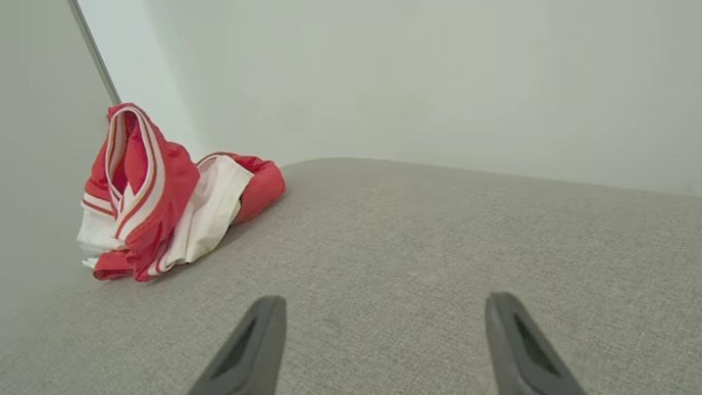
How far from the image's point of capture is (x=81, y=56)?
1050 millimetres

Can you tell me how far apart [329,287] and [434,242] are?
0.08 metres

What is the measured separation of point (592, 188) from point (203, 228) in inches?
11.90

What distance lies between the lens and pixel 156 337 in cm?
32.9

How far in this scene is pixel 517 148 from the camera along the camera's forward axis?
2.107 feet

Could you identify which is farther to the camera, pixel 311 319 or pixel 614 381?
pixel 311 319

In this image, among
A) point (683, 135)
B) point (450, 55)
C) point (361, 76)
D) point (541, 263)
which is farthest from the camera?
point (361, 76)

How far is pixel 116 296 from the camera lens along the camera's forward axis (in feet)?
1.33

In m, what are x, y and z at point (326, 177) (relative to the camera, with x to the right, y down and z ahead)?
(-0.025, -0.020, 0.534)

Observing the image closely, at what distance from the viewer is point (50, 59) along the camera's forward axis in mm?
1019

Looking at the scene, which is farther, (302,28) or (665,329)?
(302,28)

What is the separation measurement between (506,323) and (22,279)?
3.747 feet

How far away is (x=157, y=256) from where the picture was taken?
1.325 feet

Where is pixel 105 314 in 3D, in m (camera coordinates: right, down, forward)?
(-0.184, 0.088, 0.382)

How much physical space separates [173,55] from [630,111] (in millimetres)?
902

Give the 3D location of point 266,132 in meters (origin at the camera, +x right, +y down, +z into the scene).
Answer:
(-0.159, -0.120, 1.015)

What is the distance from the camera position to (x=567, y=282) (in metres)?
0.26

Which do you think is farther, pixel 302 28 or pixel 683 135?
pixel 302 28

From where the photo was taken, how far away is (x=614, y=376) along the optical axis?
0.19 m

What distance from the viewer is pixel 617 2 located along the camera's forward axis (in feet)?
1.66

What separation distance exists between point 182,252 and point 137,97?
81.5 cm

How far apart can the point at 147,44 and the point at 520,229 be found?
1.01 m

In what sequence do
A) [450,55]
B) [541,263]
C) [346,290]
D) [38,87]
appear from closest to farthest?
[541,263] → [346,290] → [450,55] → [38,87]
